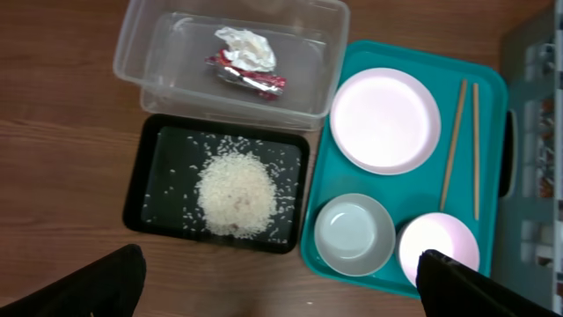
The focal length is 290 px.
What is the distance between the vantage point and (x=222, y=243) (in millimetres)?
457

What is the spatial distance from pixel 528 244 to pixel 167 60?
644mm

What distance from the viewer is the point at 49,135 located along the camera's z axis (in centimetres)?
48.8

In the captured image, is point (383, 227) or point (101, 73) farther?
point (101, 73)

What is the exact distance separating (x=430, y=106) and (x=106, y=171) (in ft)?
1.84

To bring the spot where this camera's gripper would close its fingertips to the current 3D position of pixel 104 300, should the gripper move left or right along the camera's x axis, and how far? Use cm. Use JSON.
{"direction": "left", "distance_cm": 4.6}

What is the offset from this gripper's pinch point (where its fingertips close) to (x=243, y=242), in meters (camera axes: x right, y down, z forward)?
(-0.063, 0.101, 0.368)

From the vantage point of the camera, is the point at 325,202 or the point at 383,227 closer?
the point at 383,227

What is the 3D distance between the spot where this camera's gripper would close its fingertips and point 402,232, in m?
0.38

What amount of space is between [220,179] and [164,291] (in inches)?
7.78

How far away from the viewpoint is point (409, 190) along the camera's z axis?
0.48m

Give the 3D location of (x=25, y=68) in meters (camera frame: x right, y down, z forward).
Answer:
(-0.460, -0.163, 0.506)

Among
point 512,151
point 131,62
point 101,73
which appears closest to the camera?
point 131,62

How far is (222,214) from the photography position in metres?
0.47

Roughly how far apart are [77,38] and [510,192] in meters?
0.79

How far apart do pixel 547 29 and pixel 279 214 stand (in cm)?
51.3

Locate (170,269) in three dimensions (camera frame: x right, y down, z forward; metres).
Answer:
(-0.182, 0.176, 0.459)

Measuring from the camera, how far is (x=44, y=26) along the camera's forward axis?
519mm

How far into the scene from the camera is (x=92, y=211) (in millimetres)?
470

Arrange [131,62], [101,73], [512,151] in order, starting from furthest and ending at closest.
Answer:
1. [101,73]
2. [512,151]
3. [131,62]

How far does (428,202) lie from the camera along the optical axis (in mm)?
480

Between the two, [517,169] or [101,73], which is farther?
[101,73]

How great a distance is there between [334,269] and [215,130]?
0.949ft

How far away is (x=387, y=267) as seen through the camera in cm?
46.3

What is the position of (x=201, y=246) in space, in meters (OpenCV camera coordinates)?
(-0.133, 0.142, 0.465)

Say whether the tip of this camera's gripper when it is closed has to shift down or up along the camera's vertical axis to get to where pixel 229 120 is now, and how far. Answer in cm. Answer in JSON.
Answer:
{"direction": "up", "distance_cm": 10.1}

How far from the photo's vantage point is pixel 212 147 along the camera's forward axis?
1.598ft
